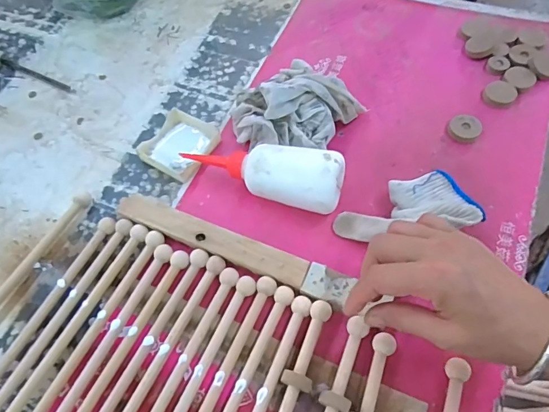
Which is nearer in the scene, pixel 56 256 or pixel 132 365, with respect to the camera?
pixel 132 365

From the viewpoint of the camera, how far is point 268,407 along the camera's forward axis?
35.7 cm

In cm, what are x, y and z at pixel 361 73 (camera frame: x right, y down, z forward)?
(11.1, -17.0, 54.0)

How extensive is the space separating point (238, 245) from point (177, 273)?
6.7 centimetres

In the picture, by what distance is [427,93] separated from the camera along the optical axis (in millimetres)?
518

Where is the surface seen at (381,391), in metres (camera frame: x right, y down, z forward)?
(0.091, 0.157, 0.357)

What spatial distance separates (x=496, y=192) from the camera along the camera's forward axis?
445 mm

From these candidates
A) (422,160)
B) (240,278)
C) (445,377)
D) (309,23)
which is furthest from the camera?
(309,23)

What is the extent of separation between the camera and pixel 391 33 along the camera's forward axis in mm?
569

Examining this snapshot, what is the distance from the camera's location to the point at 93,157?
0.508 metres

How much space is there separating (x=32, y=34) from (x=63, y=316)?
447mm

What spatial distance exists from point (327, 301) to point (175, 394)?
155 mm

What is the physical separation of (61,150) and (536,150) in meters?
0.552

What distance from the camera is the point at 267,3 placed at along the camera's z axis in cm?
62.4

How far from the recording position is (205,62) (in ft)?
1.883

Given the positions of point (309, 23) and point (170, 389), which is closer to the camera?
point (170, 389)

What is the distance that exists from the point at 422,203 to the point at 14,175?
464mm

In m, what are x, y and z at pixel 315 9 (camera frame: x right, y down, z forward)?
(0.059, -0.283, 0.608)

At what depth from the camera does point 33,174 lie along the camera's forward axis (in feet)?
1.649

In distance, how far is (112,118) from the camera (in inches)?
21.06

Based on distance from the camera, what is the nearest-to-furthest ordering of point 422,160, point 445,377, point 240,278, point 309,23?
1. point 445,377
2. point 240,278
3. point 422,160
4. point 309,23

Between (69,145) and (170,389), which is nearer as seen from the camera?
(170,389)

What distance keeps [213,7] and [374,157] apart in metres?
0.347
